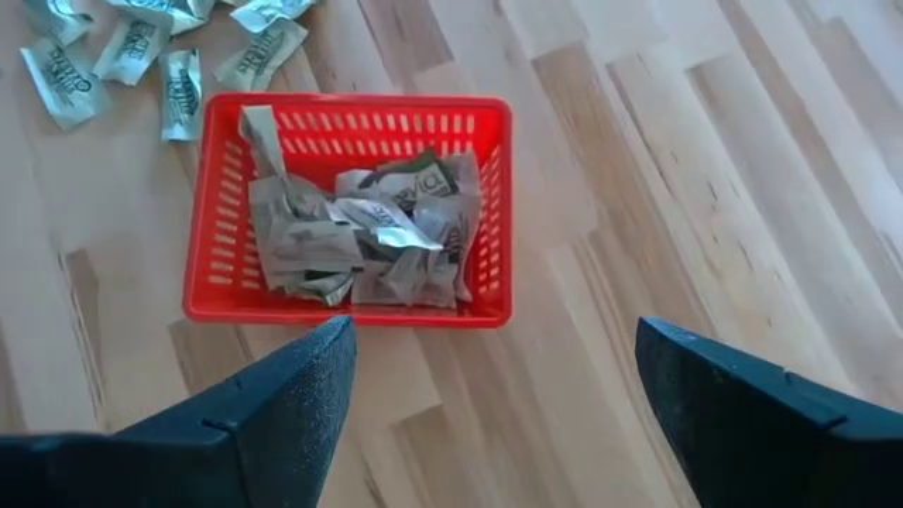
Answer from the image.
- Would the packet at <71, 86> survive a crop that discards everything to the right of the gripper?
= yes
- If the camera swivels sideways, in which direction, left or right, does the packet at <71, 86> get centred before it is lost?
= left
